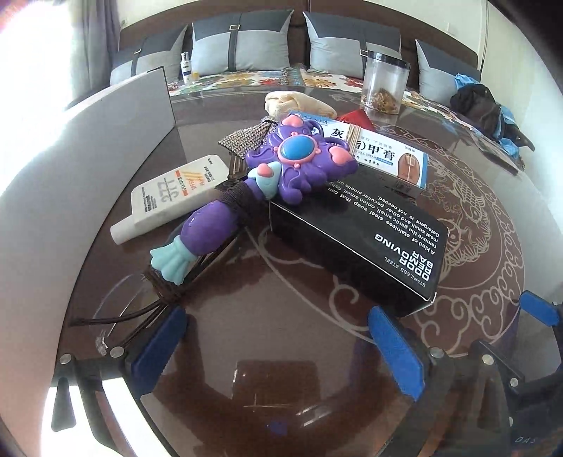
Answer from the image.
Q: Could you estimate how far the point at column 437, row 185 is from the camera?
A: The camera is 19.2 cm from the point at column 437, row 185.
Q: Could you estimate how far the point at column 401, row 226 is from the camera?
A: The camera is 11.1 cm from the point at column 401, row 226.
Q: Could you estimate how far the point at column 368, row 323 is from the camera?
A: The camera is 10.8 cm from the point at column 368, row 323.
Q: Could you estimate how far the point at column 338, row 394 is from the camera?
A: The camera is 8.6 cm from the point at column 338, row 394.
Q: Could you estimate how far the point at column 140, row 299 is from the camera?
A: The camera is 11.5 cm from the point at column 140, row 299.
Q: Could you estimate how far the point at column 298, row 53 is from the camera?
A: The camera is 83.4 cm from the point at column 298, row 53.
